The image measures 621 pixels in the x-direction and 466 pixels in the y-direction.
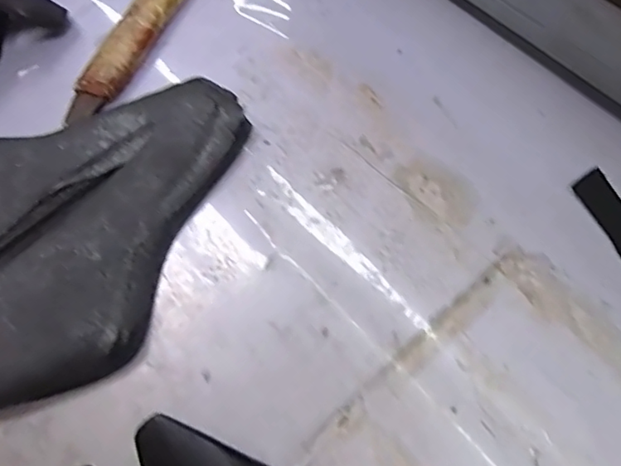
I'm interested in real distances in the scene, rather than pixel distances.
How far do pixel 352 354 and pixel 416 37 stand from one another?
0.264m

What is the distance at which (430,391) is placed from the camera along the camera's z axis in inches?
13.36

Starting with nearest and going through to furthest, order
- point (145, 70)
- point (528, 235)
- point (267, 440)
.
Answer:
point (267, 440) < point (528, 235) < point (145, 70)

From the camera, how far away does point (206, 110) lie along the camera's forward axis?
0.401 meters

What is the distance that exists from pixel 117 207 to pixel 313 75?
183mm

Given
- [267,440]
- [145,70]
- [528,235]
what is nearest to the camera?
[267,440]

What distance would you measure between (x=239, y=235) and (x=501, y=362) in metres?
0.178

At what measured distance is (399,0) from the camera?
1.572 ft

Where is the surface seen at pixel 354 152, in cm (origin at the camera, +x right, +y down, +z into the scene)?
(3.2, -6.1, 41.0)

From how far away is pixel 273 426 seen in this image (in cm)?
33.7

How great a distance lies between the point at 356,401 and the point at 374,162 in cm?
15.9

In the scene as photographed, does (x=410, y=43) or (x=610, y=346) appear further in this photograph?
(x=410, y=43)

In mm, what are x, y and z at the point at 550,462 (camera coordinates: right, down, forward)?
(127, 117, 322)

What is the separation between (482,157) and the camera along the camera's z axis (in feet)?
1.322

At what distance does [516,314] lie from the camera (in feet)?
1.164

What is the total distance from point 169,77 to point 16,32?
14.0 cm

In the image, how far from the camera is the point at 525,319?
35.4 cm

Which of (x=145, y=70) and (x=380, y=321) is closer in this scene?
(x=380, y=321)

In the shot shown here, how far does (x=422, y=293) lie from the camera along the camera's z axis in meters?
0.365

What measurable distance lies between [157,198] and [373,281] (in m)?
0.152

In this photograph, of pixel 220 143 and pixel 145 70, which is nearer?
pixel 220 143

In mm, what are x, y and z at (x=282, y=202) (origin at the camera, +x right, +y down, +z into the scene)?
(-19, -23, 399)

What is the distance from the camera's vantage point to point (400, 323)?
357 mm
